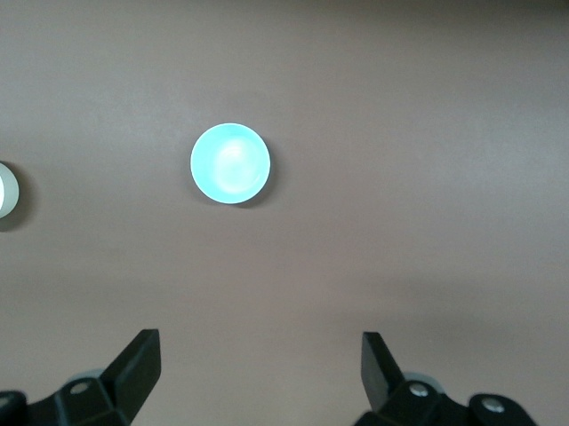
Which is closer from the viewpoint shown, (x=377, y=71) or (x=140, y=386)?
(x=140, y=386)

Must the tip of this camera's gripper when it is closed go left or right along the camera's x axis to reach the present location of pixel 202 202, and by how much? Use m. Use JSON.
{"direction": "left", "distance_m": 0.128}

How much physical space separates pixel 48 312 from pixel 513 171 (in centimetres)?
81.1

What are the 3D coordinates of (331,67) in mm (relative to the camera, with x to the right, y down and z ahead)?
(70, -232, 543)

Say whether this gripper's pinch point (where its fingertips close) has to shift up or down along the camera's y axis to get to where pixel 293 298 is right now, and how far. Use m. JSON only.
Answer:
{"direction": "down", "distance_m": 0.081}

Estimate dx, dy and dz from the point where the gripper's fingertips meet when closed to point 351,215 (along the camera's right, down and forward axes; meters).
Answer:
(0.116, -0.058, 0.397)

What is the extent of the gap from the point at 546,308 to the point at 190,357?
0.601 meters

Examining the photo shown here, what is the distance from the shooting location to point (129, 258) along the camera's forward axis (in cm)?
57.6

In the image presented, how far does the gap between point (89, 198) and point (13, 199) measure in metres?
0.117

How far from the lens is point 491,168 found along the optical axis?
548 millimetres

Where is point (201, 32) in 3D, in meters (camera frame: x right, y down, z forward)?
(-0.136, -0.290, 0.543)

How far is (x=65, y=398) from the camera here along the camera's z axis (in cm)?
10.1

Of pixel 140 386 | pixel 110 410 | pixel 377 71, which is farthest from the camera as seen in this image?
pixel 377 71

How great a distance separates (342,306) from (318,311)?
1.60 inches

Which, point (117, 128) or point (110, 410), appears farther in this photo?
point (117, 128)

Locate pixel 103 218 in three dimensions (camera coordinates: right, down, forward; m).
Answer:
(-0.306, 0.007, 0.572)

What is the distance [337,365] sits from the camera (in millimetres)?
579

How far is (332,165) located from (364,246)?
141 millimetres

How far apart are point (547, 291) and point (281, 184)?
18.58 inches

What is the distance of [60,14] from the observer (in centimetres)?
54.7

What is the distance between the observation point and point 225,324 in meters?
0.580

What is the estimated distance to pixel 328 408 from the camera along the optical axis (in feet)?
1.922

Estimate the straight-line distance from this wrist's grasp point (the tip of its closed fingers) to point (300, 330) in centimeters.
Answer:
43.6

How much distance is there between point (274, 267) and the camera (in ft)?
1.874

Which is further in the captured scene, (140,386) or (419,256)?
(419,256)

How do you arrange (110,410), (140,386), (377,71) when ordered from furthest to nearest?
(377,71) > (140,386) > (110,410)

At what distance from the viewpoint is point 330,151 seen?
0.554 metres
